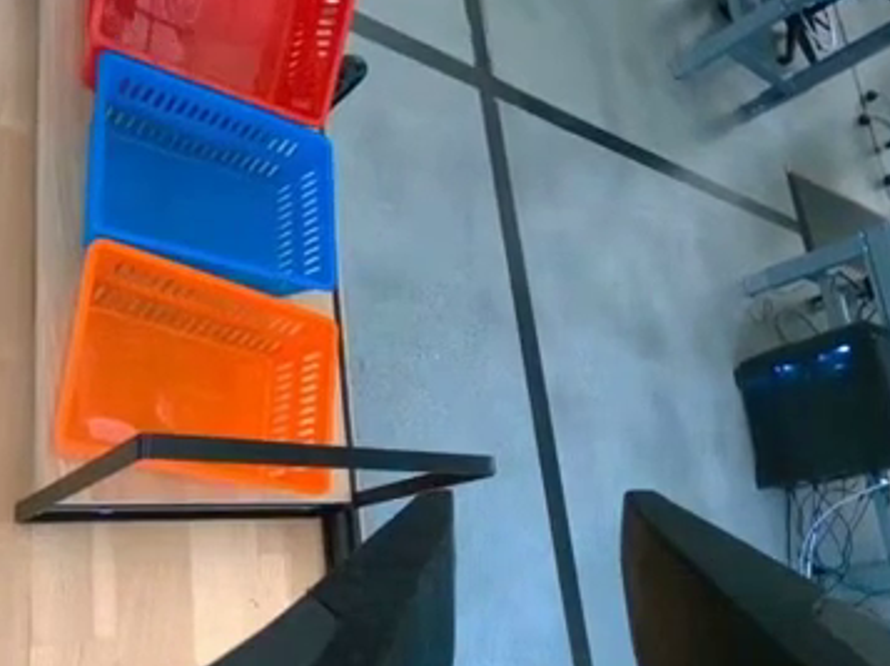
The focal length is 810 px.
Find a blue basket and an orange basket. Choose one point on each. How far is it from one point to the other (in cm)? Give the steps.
Blue basket: at (208, 170), depth: about 54.0 cm
Orange basket: at (200, 360), depth: about 49.7 cm
Gap across the image: about 12.9 cm
Depth gap = 54.0 - 49.7 = 4.3 cm
Straight-line distance = sqrt(gap across the image^2 + depth gap^2) = sqrt(12.9^2 + 4.3^2) = 13.6 cm
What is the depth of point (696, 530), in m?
0.09
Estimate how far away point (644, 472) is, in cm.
235.5
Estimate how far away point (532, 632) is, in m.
1.91
